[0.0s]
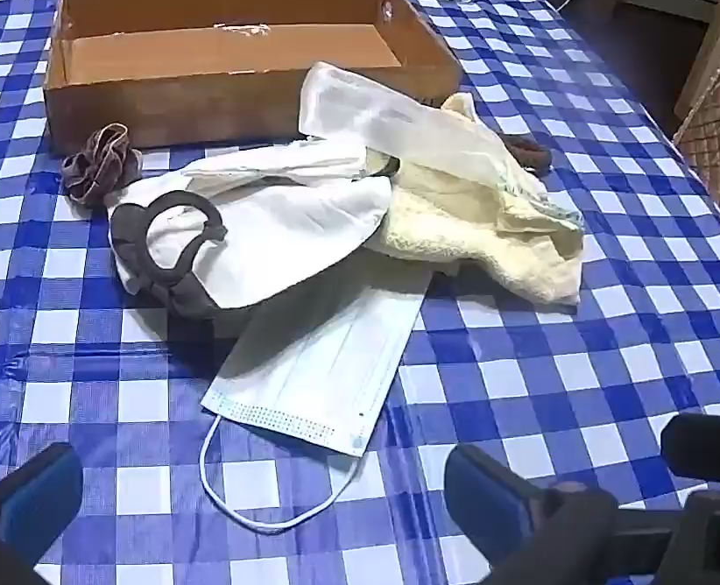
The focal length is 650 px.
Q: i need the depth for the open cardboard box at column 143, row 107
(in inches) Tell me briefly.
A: Estimated at 18.1 inches.
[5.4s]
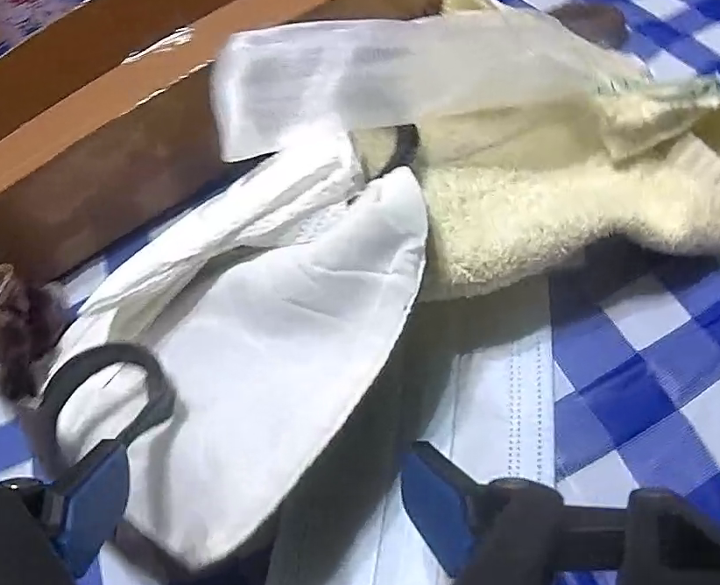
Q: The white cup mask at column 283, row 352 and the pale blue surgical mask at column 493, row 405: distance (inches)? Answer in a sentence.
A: That's roughly 3.0 inches.
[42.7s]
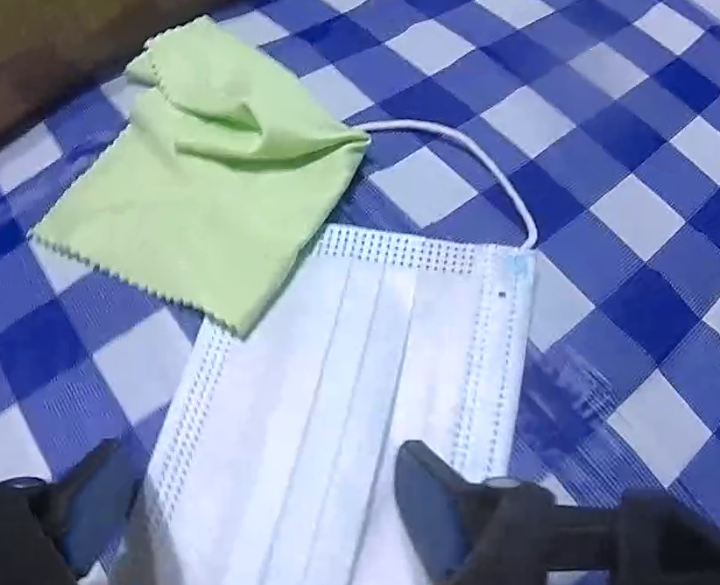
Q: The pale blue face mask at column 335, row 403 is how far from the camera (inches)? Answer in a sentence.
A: The depth is 6.9 inches.
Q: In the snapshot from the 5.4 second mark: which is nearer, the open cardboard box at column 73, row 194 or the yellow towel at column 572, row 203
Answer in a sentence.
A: The yellow towel is closest.
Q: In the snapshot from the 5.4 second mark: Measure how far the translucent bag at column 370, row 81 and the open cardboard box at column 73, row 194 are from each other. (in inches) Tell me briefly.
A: Straight line: 6.4 inches.
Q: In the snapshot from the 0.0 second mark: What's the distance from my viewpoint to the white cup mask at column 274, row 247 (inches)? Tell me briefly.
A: 14.8 inches from the camera.
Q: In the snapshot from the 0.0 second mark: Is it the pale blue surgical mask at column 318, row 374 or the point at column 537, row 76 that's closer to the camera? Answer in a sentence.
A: The pale blue surgical mask at column 318, row 374 is the nearer one.
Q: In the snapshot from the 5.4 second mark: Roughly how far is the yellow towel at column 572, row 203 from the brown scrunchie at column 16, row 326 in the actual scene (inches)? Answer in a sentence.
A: I get 9.4 inches.
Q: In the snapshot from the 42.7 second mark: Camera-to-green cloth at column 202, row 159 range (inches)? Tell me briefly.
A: Depth: 8.5 inches.
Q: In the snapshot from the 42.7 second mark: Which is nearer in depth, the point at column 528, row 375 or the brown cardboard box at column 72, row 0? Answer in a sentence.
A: The point at column 528, row 375 is closer.
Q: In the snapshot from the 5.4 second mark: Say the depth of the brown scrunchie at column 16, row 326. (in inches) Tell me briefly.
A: 10.4 inches.
